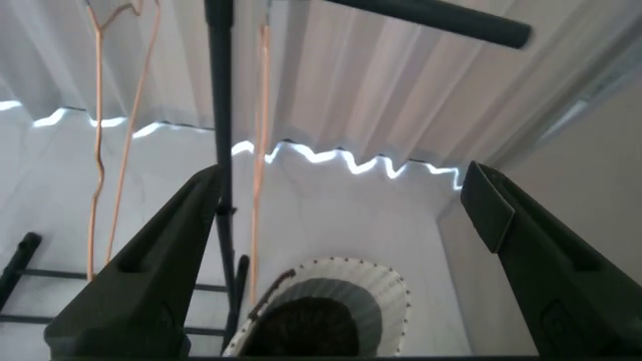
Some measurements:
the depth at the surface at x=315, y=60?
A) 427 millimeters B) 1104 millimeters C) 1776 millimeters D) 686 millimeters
B
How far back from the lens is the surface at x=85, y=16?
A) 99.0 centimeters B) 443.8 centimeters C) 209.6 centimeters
A
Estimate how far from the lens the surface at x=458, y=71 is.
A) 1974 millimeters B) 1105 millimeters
B
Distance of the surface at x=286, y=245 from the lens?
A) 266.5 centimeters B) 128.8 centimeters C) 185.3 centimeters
B
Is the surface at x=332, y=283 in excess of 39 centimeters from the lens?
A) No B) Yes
B
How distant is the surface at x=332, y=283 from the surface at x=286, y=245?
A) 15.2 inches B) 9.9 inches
A
